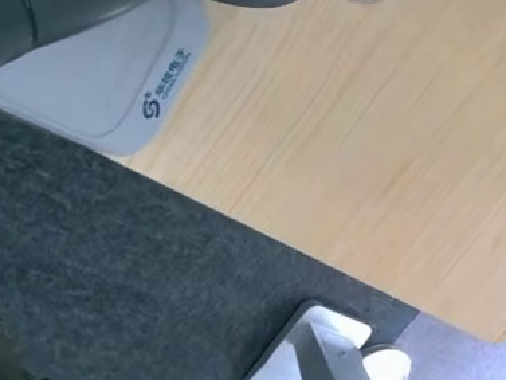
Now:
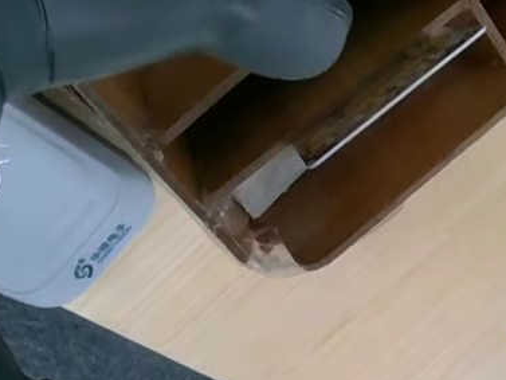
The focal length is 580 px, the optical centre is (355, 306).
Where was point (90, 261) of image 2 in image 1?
[156, 95]
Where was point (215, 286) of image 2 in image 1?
[274, 134]
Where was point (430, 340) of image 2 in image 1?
[486, 185]
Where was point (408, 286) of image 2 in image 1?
[460, 122]
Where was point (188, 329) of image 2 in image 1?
[254, 186]
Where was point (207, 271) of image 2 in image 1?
[265, 116]
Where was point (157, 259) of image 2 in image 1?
[216, 105]
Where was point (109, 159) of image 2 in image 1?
out of view
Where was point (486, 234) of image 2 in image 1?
out of view
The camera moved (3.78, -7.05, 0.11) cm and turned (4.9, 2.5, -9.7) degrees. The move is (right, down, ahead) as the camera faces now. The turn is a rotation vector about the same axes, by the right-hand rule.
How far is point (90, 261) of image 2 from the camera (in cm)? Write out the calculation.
Same point in image 1: (156, 95)
Lens distortion: small
With the camera's turn undone = (156, 95) rotated by (-4.9, -2.5, 9.7) degrees = (168, 115)
Disparity in y = 115 - 261 = -146 px
Pixels from centre = 115 - 306 = -191 px
Depth = (focal length * move down - pixels from centre * move ahead) / disparity = (580 * (-7.05) - (-191) * 0.11) / (-146) = (-4089 - (-21.01)) / (-146) = -4067.99 / (-146) = 27.9 cm
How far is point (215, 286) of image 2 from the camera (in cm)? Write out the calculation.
Same point in image 1: (274, 134)
Lens distortion: small
With the camera's turn undone = (274, 134) rotated by (-4.9, -2.5, 9.7) degrees = (276, 173)
Disparity in y = 173 - 286 = -113 px
Pixels from centre = 173 - 306 = -133 px
Depth = (focal length * move down - pixels from centre * move ahead) / disparity = (580 * (-7.05) - (-133) * 0.11) / (-113) = (-4089 - (-14.63)) / (-113) = -4074.37 / (-113) = 36.1 cm
